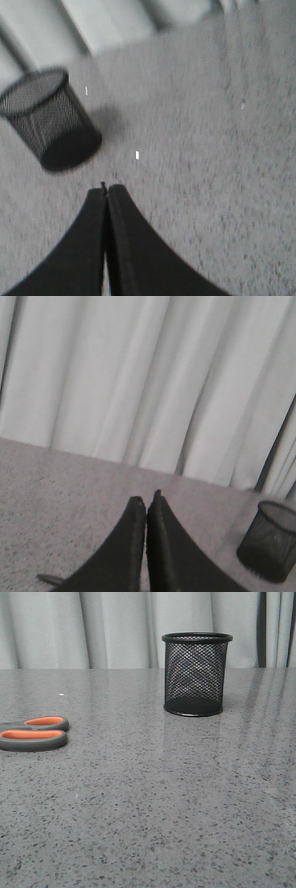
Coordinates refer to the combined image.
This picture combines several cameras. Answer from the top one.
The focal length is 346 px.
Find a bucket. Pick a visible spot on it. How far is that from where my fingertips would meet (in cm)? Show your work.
Where the fingertips would meet: pixel (110, 212), depth ≈ 11.7 cm
Bucket: pixel (47, 128), depth ≈ 36.5 cm
Ahead = object depth - fingertip depth = 36.5 - 11.7 = 24.8 cm
Right of the fingertips ≈ -6.4 cm
Down from the fingertips ≈ -2.1 cm
Total distance = √(ahead² + right² + down²) = √(24.8² + (-6.4)² + (-2.1)²) = 25.7 cm
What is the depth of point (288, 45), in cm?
41.2
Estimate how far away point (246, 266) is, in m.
0.234
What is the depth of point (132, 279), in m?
0.064
